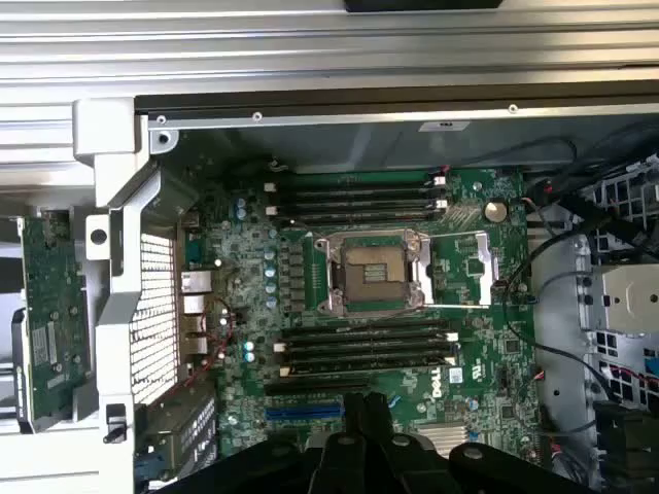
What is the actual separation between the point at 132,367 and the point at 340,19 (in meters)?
0.363

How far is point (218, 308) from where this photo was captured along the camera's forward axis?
35.5cm

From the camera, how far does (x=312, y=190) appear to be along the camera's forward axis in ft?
1.186

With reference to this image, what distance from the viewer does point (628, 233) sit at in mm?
319

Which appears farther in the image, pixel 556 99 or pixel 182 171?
pixel 182 171

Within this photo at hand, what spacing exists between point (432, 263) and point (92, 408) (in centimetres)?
32.0

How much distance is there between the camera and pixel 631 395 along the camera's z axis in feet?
1.100

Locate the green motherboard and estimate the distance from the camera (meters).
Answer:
(484, 340), 0.363 meters

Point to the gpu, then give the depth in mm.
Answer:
(47, 320), 303 mm

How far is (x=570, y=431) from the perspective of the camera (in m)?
0.363

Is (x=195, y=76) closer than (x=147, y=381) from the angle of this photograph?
No

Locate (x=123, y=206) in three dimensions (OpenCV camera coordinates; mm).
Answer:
(-113, -25, 222)

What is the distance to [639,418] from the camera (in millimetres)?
293

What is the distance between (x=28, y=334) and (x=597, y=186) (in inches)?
18.87

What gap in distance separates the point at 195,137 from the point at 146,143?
1.07 inches

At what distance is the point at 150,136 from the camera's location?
8.31 inches

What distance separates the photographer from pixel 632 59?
1.311 ft

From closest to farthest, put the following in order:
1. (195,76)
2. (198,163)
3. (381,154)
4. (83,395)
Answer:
(198,163), (381,154), (83,395), (195,76)

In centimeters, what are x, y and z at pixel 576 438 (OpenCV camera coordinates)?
(22.5, 17.0, 36.3)
